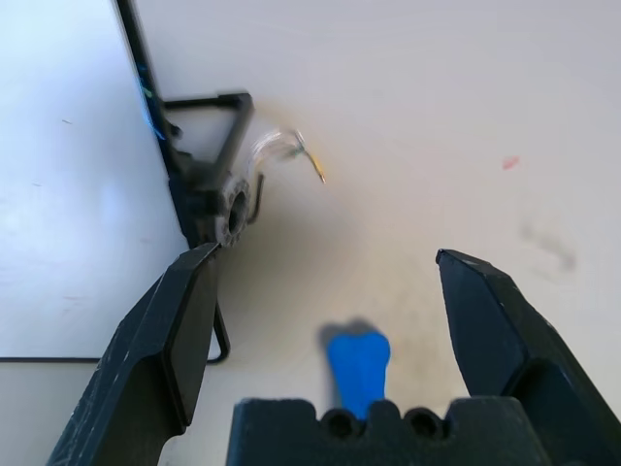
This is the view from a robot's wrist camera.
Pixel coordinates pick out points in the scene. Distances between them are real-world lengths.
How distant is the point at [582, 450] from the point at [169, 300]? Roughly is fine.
About 9 cm.
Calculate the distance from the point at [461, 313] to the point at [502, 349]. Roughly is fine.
About 2 cm.
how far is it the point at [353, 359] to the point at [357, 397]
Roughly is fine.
About 2 cm.
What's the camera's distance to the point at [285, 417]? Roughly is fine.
About 6 cm.
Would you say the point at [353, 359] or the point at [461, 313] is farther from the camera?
The point at [353, 359].
